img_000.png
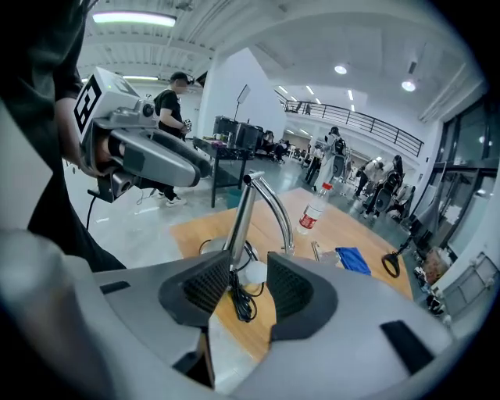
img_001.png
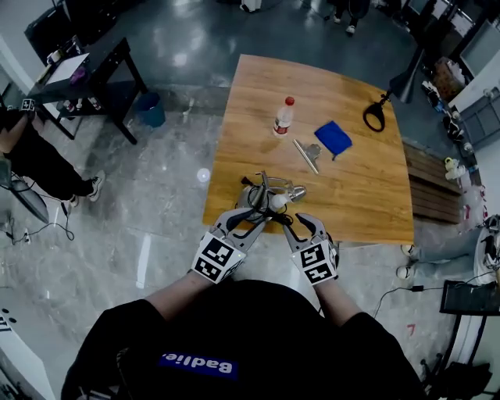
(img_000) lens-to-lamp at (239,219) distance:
0.21 meters
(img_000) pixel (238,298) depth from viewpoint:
0.20 meters
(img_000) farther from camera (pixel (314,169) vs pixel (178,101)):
pixel (314,169)
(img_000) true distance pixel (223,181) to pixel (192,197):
0.59 meters
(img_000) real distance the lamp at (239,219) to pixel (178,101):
1.30 meters
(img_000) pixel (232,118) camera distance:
2.51 meters
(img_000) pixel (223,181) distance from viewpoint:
1.72 meters
